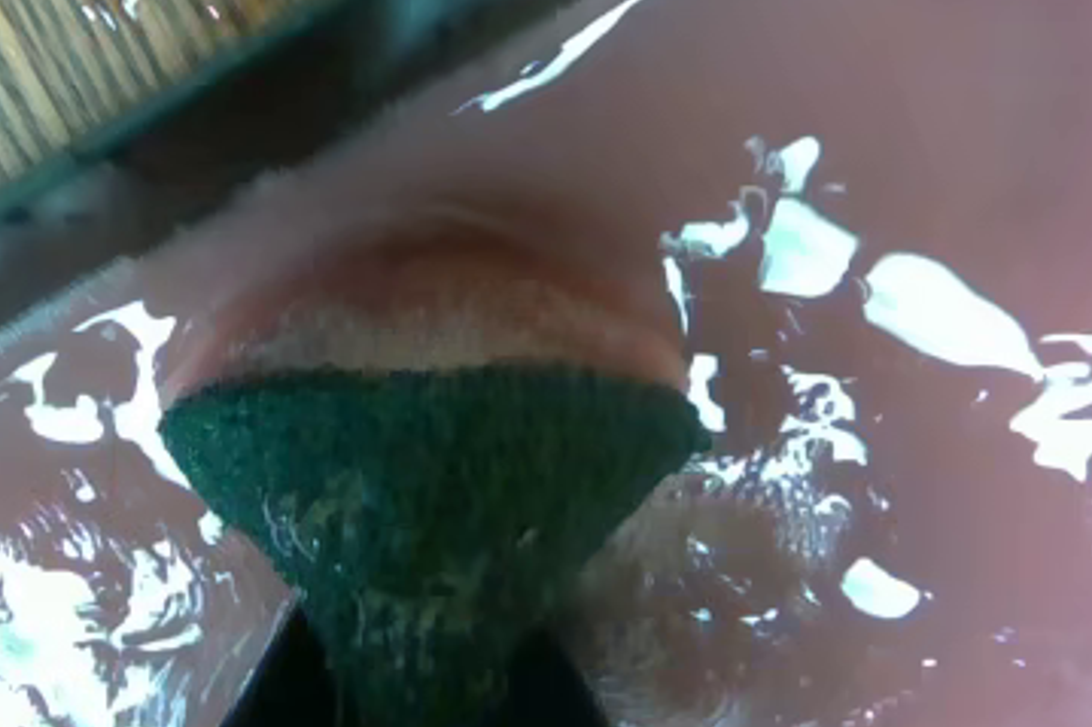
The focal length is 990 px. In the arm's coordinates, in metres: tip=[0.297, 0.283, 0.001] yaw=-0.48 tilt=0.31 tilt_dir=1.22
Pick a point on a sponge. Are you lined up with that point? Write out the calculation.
Sponge: pixel (427, 491)
Where the gripper would land: (406, 597)
Error right in the image ≈ 0.002 m
Error up in the image ≈ 0.018 m
Image right, in the arm's axes = (cos(yaw), sin(yaw)) = (cos(-0.48), sin(-0.48)) = (0.887, -0.462)
Image up, in the arm's axes = (-sin(yaw), cos(yaw)) = (0.462, 0.887)
Move = error right × image right + error up × image up = 0.002 × (0.887, -0.462) + 0.018 × (0.462, 0.887) = (0.010, 0.015) m
Goal = tip + move = (0.297, 0.283) + (0.010, 0.015) = (0.307, 0.298) m
Distance to move = √(0.010² + 0.015²) = 0.018 m
Lined up (within 0.02 m)? 0.018 < 0.02, so yes
